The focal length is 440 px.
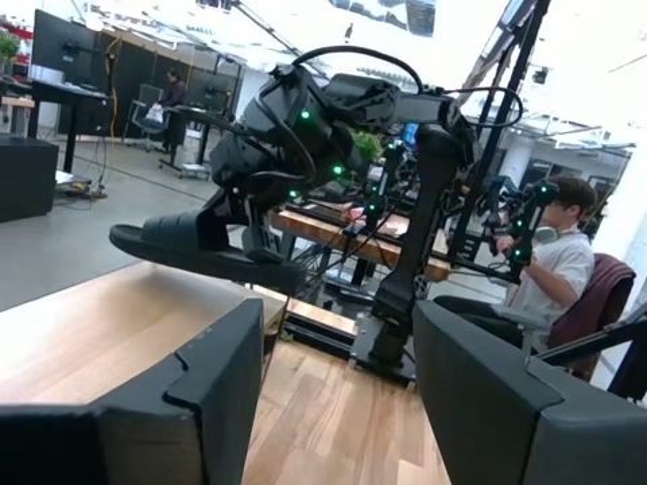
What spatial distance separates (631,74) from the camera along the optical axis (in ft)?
14.44

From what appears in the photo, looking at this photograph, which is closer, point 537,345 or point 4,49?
point 537,345

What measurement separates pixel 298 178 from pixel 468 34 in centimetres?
494.1

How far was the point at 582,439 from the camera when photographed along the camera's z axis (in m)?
0.05

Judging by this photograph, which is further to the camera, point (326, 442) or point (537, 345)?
point (537, 345)

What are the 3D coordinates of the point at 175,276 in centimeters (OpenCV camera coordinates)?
(-19.4, 4.5, 56.6)

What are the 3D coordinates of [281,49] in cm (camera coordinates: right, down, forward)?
(-49.6, -224.0, 504.4)

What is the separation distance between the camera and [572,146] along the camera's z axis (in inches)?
186.93

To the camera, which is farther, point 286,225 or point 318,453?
point 286,225

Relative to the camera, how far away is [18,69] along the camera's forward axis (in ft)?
11.27

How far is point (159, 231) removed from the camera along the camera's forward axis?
498 mm

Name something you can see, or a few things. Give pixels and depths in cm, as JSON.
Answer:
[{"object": "black slide", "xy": [206, 249], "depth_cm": 49.4}, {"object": "person", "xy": [553, 270], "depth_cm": 194.0}]

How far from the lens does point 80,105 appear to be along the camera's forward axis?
3716 millimetres

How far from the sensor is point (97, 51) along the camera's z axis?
3.85 m

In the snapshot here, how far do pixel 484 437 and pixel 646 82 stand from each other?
18.205ft

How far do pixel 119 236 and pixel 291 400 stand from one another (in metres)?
0.33

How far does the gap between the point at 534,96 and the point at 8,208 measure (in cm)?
496.9

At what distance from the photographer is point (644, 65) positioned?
433.5cm
